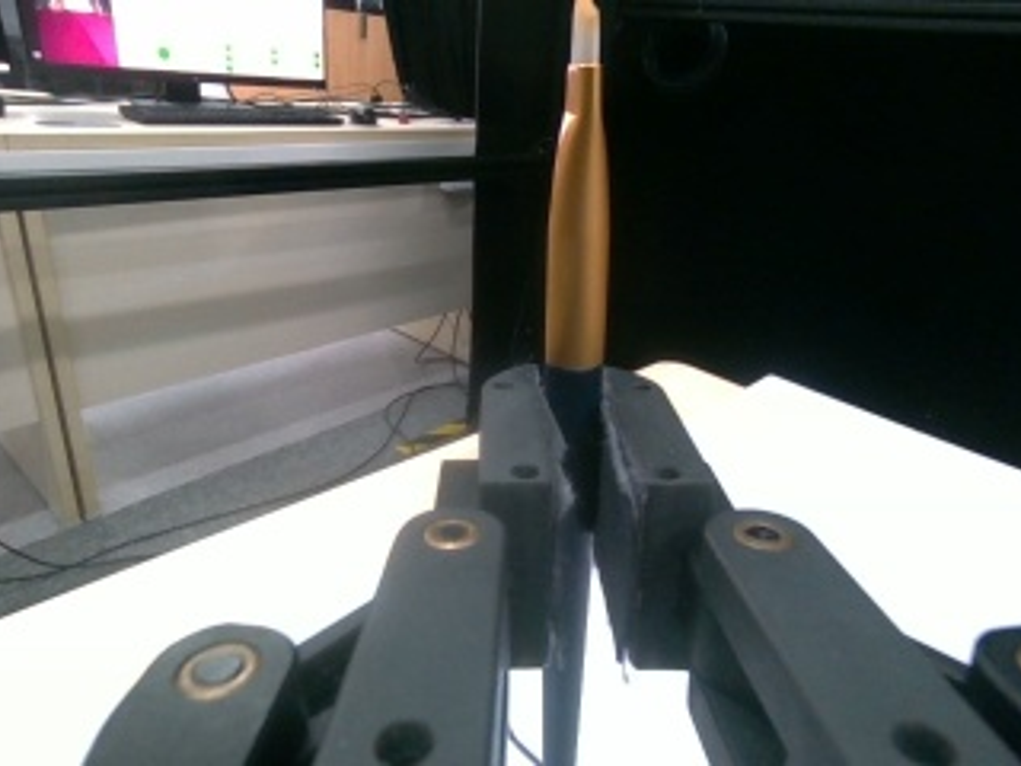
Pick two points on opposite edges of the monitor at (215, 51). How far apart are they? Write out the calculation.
Real size ≈ 62.2 cm
Opposite edges: (27, 51), (323, 51)
Size in pixels = 323 - 27 = 296 px
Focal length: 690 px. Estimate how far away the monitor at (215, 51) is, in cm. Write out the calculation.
Depth = focal length · real size / size in pixels = 690 · 62.2 / 296 = 145.0 cm
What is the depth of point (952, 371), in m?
1.134
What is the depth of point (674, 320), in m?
1.545
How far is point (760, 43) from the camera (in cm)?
125.9
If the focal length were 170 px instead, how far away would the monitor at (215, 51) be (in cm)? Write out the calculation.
Depth = focal length · real size / size in pixels = 170 · 62.2 / 296 = 35.7 cm
